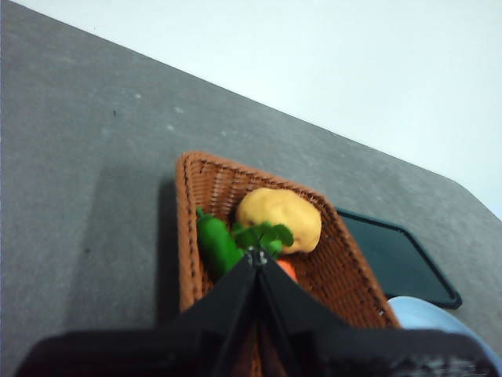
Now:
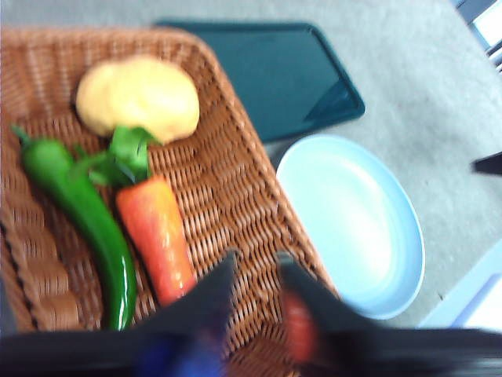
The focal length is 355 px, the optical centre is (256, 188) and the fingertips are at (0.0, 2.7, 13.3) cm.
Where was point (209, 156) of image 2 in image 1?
[321, 277]
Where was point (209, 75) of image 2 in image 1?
[329, 217]
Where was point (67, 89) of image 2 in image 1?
[230, 201]
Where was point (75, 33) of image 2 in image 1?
[250, 167]
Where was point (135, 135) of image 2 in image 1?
[276, 230]
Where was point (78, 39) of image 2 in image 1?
[251, 170]
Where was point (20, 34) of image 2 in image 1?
[220, 158]
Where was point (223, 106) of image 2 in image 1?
[339, 237]
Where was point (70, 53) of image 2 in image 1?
[243, 178]
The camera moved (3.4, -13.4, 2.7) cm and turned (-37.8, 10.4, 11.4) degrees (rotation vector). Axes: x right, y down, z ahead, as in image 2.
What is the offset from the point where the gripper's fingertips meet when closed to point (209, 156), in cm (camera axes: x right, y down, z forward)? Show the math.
Match in image 1: (321, 277)
Lens distortion: small
Without the rotation = (321, 277) rotated by (37.8, -10.4, -11.4) degrees = (248, 24)
Parallax in y = 24 − 156 = -132 px
Pixels from centre = 24 − 188 = -164 px
Depth = (focal length × move down − pixels from centre × move ahead) / parallax = (355 × (-13.4) − (-164) × 2.7) / (-132) = (-4757 − (-442.8)) / (-132) = -4314.2 / (-132) = 32.7 cm
Right of the camera = (x − centre x) × depth / focal length = (209 − 256) × 32.7 / 355 = -4.3 cm
Down from the camera = (y − centre y) × depth / focal length = (156 − 188) × 32.7 / 355 = -2.9 cm
Offset = (right, down, depth) − fingertips = (-4.3, -2.9, 32.7) − (0.0, 2.7, 13.3) = (-4.3, -5.6, 19.4) cm
If I closed now, would that point be between the fingertips? no
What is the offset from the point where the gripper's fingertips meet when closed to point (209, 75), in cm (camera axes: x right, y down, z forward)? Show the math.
Match in image 1: (329, 217)
Lens distortion: small
Without the rotation = (329, 217) rotated by (37.8, -10.4, -11.4) degrees = (247, -52)
Parallax in y = -52 − 75 = -127 px
Pixels from centre = -52 − 188 = -240 px
Depth = (focal length × move down − pixels from centre × move ahead) / parallax = (355 × (-13.4) − (-240) × 2.7) / (-127) = (-4757 − (-648)) / (-127) = -4109 / (-127) = 32.4 cm
Right of the camera = (x − centre x) × depth / focal length = (209 − 256) × 32.4 / 355 = -4.3 cm
Down from the camera = (y − centre y) × depth / focal length = (75 − 188) × 32.4 / 355 = -10.3 cm
Offset = (right, down, depth) − fingertips = (-4.3, -10.3, 32.4) − (0.0, 2.7, 13.3) = (-4.3, -13.0, 19.1) cm
If I closed now, would that point be between the fingertips? no
